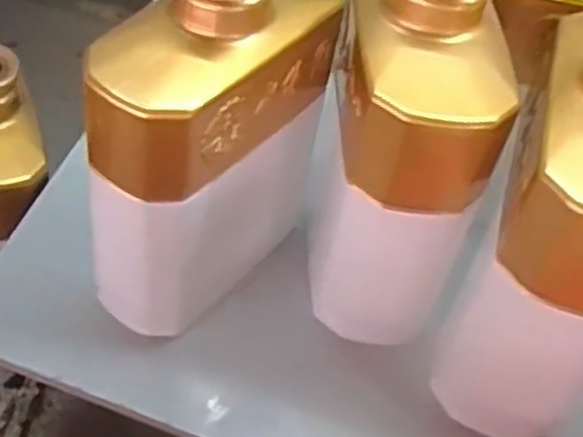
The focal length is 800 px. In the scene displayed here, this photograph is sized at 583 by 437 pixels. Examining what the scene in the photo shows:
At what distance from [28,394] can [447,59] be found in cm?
30.8

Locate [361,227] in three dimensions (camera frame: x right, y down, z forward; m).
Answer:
(0.027, 0.003, 0.334)

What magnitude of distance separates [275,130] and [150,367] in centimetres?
12.0

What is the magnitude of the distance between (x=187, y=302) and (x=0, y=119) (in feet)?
0.51

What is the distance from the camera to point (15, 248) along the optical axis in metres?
0.38

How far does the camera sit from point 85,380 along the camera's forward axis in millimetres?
337

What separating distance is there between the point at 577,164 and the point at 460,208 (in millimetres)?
53

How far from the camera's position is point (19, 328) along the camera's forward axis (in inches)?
13.59

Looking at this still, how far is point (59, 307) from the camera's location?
0.36 metres

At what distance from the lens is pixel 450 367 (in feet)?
1.12

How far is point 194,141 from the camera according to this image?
0.888ft

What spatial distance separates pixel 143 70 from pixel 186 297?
4.48 inches

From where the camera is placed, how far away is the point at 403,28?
300 millimetres

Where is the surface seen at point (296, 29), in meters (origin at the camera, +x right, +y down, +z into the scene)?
(0.001, -0.068, 0.291)

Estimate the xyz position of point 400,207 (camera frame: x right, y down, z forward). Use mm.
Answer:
(39, -4, 309)

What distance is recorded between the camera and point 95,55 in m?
0.27

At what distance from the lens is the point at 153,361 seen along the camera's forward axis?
0.35 meters

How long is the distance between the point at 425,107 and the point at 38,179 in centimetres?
21.6
